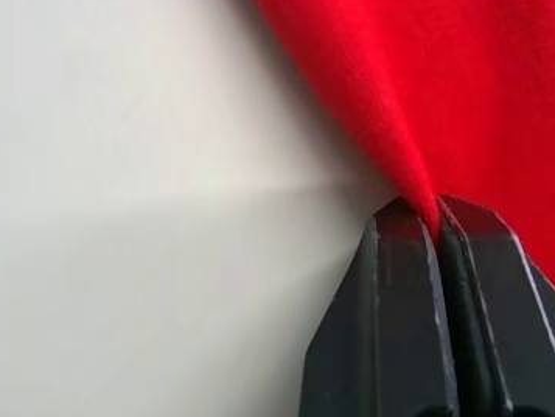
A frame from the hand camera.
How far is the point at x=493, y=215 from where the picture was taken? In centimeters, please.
The depth is 7.8cm.

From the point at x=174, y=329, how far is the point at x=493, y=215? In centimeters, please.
roughly 4.6cm

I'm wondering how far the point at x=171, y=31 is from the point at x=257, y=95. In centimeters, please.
Roughly 1.8cm in a straight line.

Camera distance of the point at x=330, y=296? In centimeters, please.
About 9.5cm.

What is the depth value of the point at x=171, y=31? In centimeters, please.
It's roughly 10.3cm from the lens.

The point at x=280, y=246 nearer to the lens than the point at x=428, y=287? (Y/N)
N

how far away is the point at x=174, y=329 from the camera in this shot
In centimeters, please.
The depth is 8.8cm.

